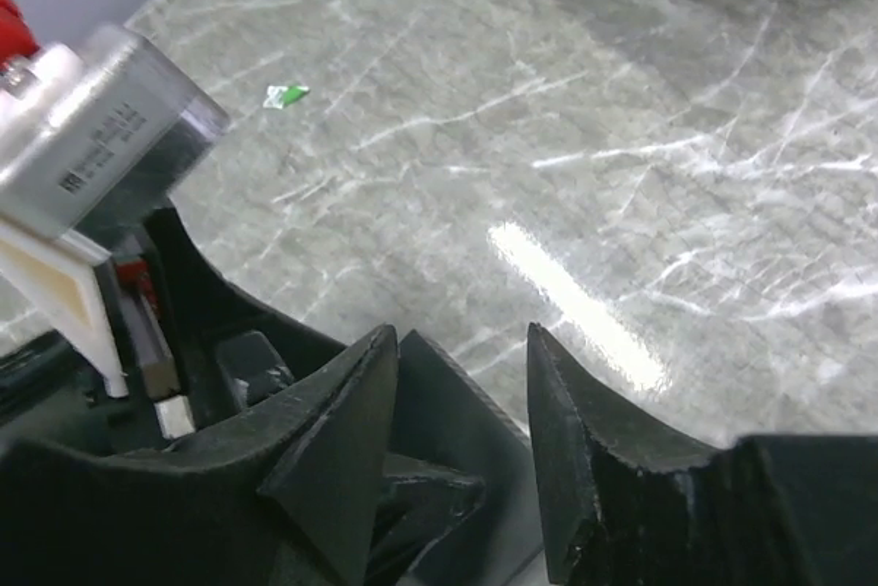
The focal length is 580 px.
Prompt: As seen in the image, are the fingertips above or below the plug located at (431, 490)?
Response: Above

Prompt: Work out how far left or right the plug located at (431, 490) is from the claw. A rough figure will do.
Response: Left: 1 cm

